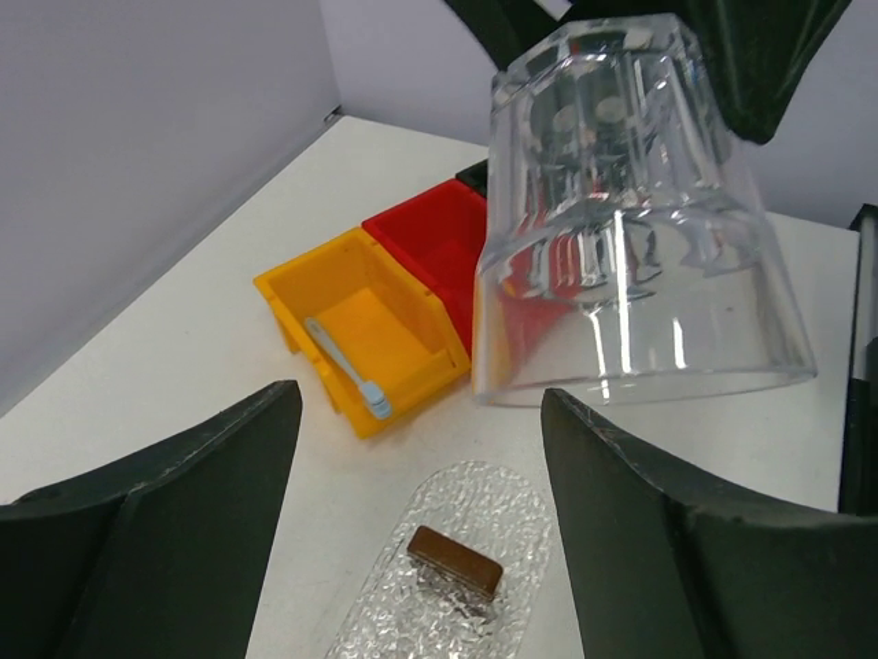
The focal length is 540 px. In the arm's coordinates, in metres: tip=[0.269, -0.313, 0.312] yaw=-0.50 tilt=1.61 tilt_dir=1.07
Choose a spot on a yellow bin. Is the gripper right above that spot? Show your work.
Yellow bin: at (388, 323)
Going straight down, the gripper lands at: (459, 642)
Gap right in the picture ≈ -0.070 m
Gap up in the picture ≈ 0.292 m
Picture right, in the arm's axes = (cos(yaw), sin(yaw)) = (cos(-0.50), sin(-0.50)) = (0.878, -0.479)
Picture up, in the arm's axes = (-sin(yaw), cos(yaw)) = (0.479, 0.878)
Move = gap right · picture right + gap up · picture up = -0.070 · (0.878, -0.479) + 0.292 · (0.479, 0.878) = (0.078, 0.290) m
Target = tip + move = (0.269, -0.313) + (0.078, 0.290) = (0.347, -0.023) m
Distance to move = √(0.078² + 0.290²) = 0.300 m
Lined up (within 0.02 m)? 0.300 ≥ 0.02, so no
